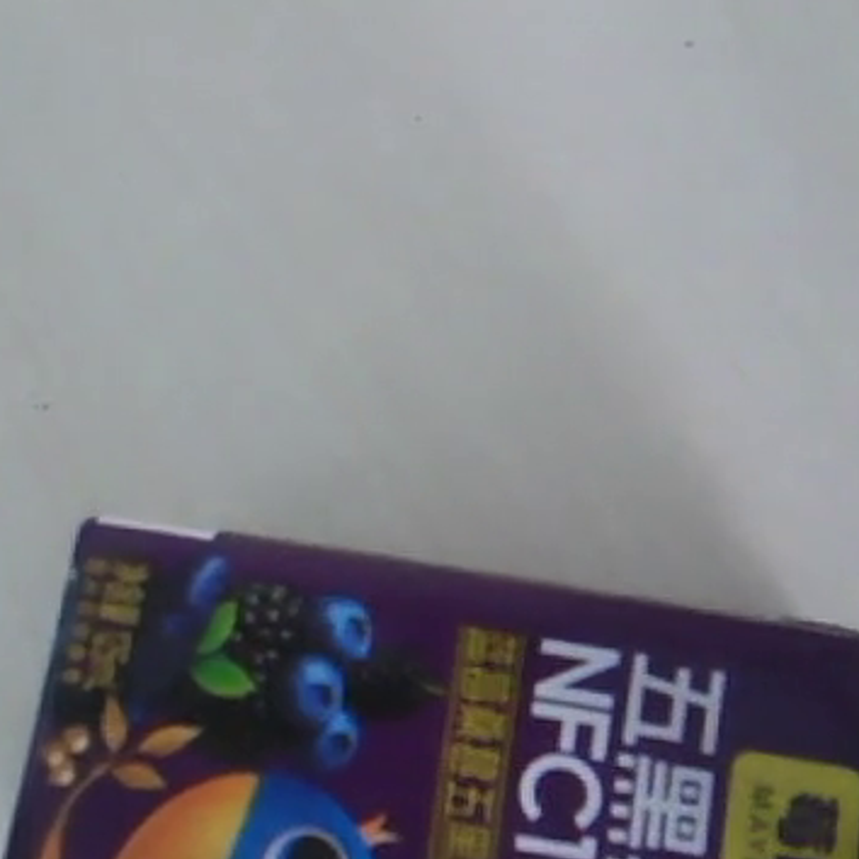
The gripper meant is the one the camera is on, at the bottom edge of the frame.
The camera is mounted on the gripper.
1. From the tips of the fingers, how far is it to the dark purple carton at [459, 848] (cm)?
About 0.8 centimeters.
